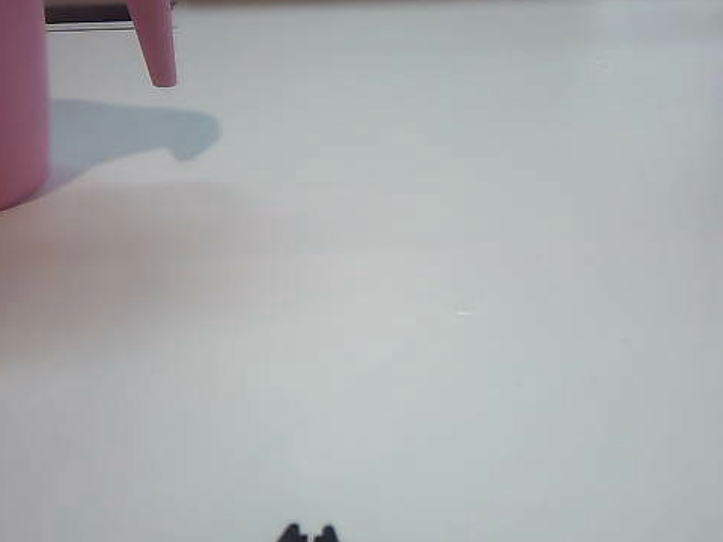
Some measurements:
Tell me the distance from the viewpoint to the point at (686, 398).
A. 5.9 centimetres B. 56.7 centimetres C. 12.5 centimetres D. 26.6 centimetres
D.
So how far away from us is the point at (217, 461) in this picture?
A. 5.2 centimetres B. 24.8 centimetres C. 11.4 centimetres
B.
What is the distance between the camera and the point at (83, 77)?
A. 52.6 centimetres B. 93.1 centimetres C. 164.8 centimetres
A.
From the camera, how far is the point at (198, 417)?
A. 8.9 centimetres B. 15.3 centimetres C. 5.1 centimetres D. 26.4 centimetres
D.
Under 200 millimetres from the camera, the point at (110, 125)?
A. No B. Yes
A.
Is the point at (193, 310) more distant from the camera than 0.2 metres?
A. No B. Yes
B.
